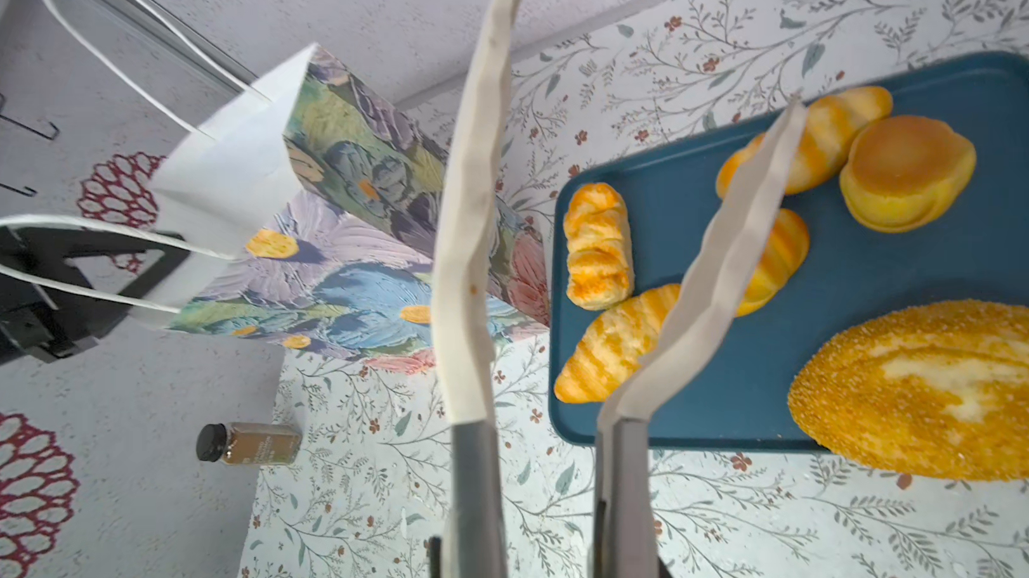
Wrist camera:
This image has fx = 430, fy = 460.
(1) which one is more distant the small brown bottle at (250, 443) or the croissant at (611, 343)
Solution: the small brown bottle
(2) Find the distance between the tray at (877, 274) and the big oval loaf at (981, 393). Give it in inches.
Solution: 4.5 inches
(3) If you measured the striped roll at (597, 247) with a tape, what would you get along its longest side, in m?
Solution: 0.112 meters
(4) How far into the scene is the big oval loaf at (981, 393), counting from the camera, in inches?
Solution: 9.0 inches
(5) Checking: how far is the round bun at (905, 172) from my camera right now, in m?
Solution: 0.273 meters
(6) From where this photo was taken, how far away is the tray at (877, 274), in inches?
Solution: 12.4 inches
